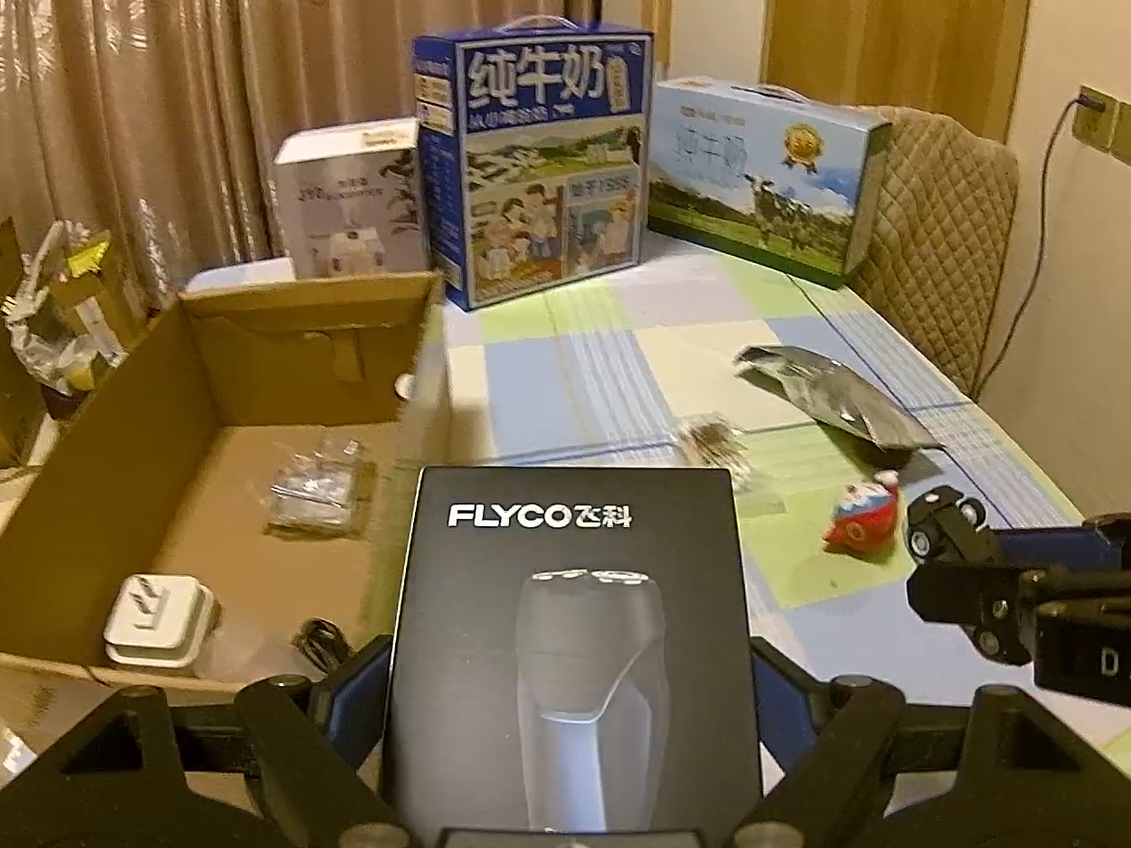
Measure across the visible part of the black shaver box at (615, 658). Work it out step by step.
Actual span ≈ 6.8 cm
Opposite edges: (393, 654), (749, 661)
Span in the image = sqrt((749 - 393)^2 + (661 - 654)^2) = 356 px
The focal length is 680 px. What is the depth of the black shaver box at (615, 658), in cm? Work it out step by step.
Distance = focal length * actual span / span in the image = 680 * 6.8 / 356 = 13.0 cm
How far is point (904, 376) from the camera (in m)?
0.60
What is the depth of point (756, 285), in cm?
73.1
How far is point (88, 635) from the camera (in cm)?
31.1
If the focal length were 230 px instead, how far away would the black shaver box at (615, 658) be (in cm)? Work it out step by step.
Distance = focal length * actual span / span in the image = 230 * 6.8 / 356 = 4.4 cm
